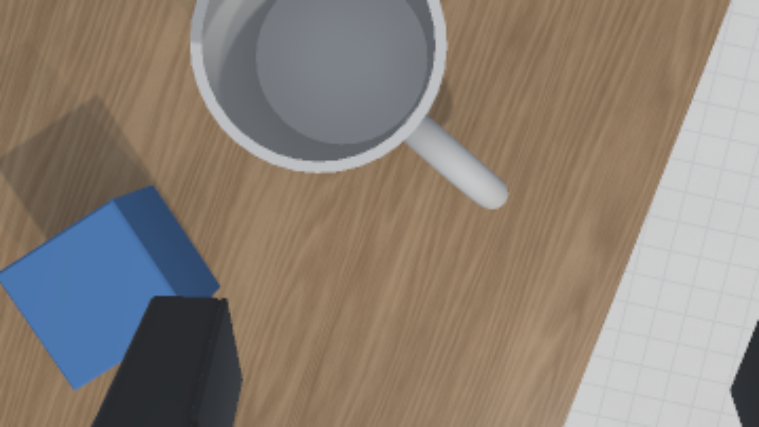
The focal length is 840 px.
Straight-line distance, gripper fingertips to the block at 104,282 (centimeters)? ~18.4 centimetres
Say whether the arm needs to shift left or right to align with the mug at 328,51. Left
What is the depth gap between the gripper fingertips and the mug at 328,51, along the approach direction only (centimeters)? ~18.3 centimetres
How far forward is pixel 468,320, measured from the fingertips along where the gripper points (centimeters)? ~13.3 centimetres
